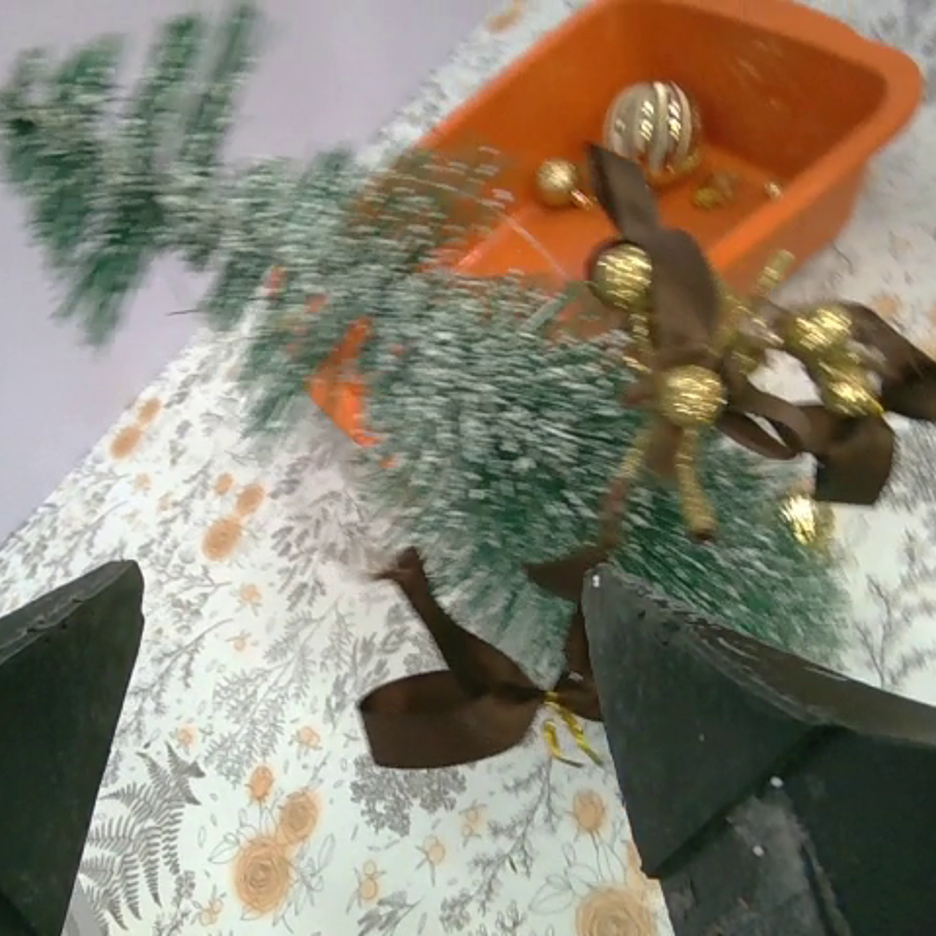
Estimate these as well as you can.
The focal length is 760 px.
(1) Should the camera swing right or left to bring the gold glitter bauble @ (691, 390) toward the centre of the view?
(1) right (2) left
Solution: (1)
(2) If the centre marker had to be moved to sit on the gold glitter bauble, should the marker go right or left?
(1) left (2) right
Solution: (2)
